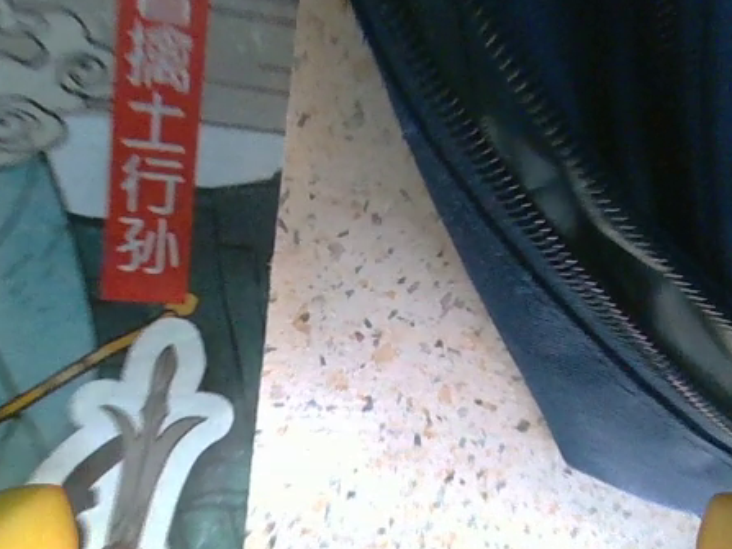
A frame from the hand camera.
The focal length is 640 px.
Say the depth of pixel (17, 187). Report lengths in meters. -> The depth of pixel (17, 187) is 0.095 meters.
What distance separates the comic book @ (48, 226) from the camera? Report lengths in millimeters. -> The distance from the camera to the comic book @ (48, 226) is 97 millimeters.
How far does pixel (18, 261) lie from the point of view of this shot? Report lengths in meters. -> Pixel (18, 261) appears at a camera distance of 0.096 meters.
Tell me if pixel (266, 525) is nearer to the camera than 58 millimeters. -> no
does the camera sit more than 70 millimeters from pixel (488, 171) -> yes
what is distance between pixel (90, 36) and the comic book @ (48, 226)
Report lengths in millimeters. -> The straight-line distance between pixel (90, 36) and the comic book @ (48, 226) is 29 millimeters.
